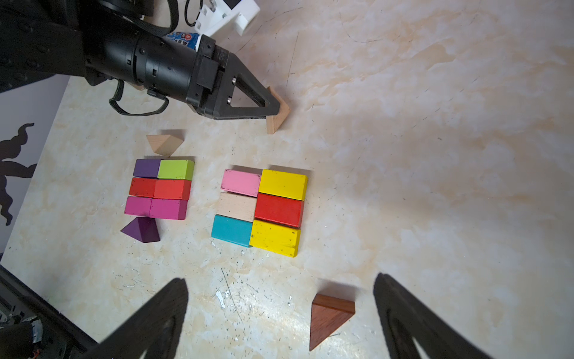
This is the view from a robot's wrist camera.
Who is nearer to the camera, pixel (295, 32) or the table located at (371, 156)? table located at (371, 156)
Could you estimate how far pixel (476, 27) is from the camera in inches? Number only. 9.4
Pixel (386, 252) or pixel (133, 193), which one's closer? pixel (386, 252)
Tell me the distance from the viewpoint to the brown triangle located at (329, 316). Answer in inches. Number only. 8.0
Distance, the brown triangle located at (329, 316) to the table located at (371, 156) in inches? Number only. 6.8
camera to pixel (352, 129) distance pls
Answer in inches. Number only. 10.4
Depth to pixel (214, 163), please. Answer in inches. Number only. 12.7
